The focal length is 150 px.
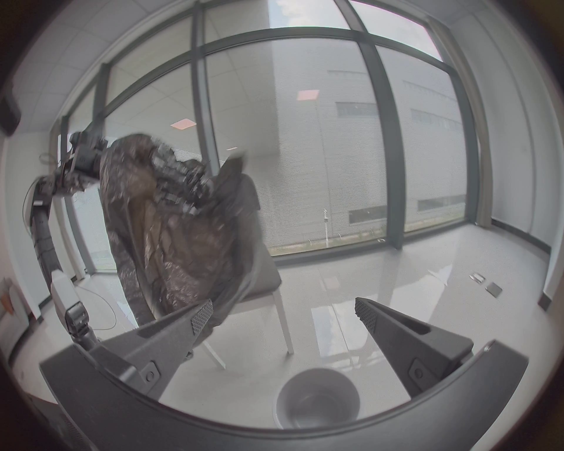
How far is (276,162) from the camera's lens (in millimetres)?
1162

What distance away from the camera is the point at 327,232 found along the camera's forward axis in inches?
52.95

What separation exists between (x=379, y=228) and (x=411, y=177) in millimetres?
606

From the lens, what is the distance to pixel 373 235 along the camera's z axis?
1352mm

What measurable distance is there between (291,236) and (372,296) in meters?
0.802

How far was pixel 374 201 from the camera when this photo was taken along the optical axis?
49.36 inches

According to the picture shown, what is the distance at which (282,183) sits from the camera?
121.2 centimetres

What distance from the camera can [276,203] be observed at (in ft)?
4.141

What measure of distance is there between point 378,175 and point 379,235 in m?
0.579

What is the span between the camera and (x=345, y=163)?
116.0 centimetres

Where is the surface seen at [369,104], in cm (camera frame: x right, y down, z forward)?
(77.3, -107.3, 99.4)

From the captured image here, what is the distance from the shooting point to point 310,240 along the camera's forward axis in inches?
53.86

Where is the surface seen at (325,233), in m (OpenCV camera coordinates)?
(0.396, 0.061, 1.348)

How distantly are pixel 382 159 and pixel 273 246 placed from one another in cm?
128.1

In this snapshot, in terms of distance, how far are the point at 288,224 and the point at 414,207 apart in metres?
1.302

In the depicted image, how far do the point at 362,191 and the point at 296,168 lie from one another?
0.614 metres

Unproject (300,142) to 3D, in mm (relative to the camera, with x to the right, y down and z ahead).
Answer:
(152, -673, 1115)

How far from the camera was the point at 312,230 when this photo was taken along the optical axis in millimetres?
1339
